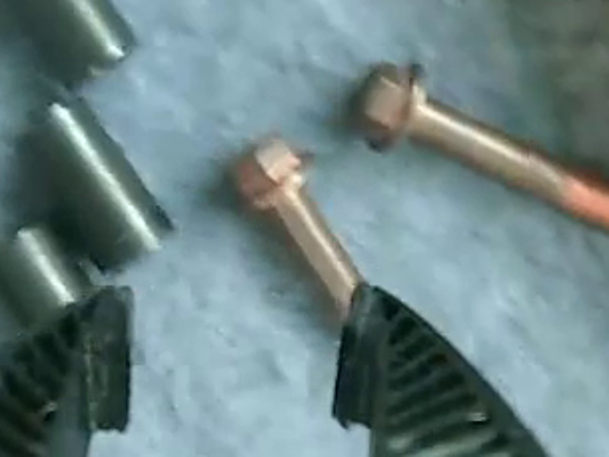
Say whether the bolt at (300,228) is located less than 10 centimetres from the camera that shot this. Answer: No.
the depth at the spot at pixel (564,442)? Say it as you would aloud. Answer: Twenty-one centimetres.
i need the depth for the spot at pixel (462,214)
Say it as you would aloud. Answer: Twenty centimetres.
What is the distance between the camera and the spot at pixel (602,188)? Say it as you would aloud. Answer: Twenty centimetres.
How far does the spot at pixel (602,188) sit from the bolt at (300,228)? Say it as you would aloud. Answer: Seven centimetres.
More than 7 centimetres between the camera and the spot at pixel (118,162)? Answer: Yes.
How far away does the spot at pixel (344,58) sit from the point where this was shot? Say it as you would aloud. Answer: Twenty centimetres.
